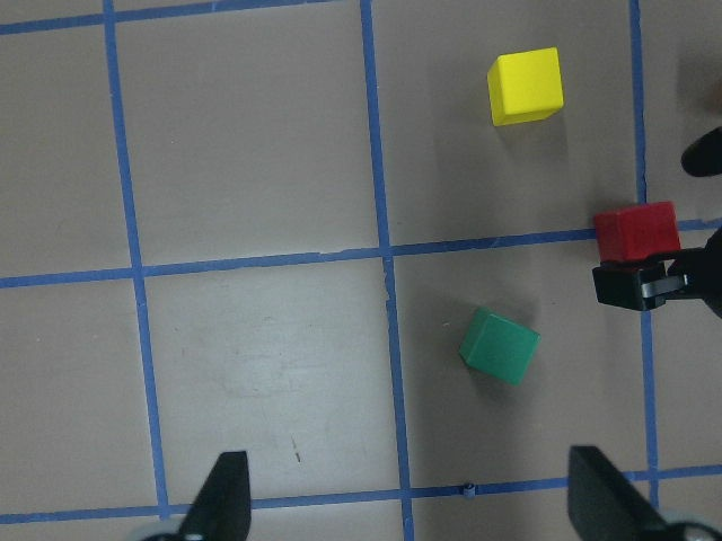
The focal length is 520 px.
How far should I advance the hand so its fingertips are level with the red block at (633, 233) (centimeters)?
28.8 cm.
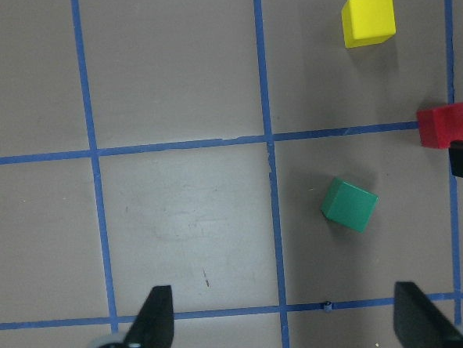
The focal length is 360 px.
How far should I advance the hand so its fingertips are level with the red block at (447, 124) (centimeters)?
27.9 cm.
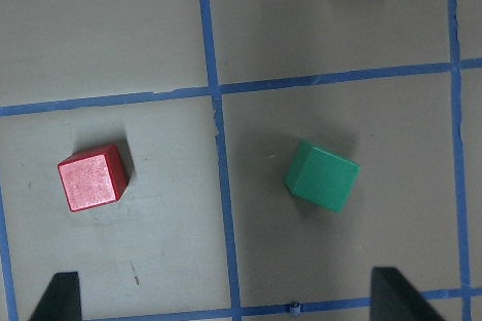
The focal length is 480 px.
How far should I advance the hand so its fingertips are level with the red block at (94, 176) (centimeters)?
28.6 cm.
